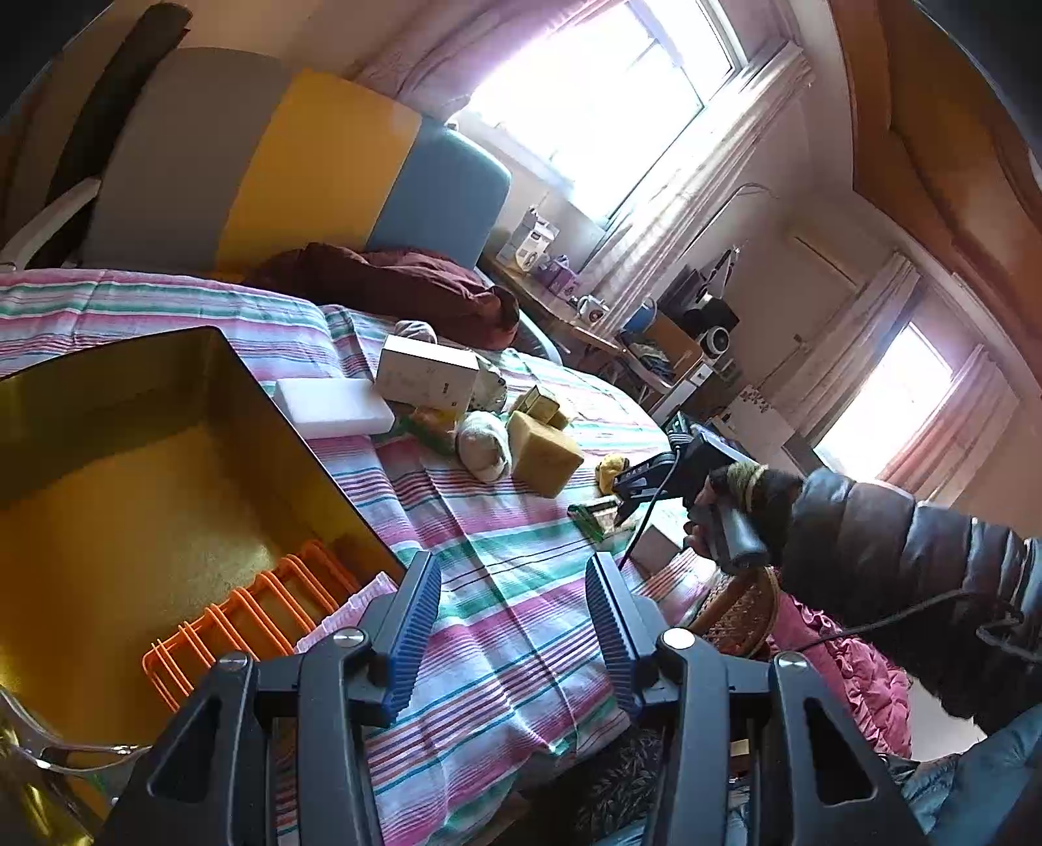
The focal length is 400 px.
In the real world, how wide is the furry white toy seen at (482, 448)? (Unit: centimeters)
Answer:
Looks like 4.9cm.
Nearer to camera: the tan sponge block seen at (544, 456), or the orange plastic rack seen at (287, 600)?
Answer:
Looks like the orange plastic rack.
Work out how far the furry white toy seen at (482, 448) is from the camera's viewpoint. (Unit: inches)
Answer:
That's 14.6in.
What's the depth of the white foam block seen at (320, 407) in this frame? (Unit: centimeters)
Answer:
29.1cm from the camera.
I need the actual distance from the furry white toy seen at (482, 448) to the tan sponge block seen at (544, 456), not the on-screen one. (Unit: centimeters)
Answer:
I'd say 8.2cm.
